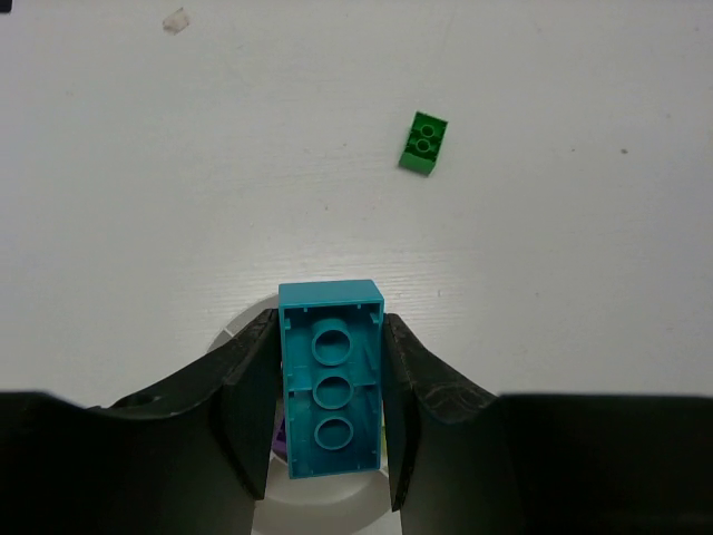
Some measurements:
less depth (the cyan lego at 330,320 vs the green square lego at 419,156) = cyan lego
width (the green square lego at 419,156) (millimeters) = 30
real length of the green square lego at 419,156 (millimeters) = 53
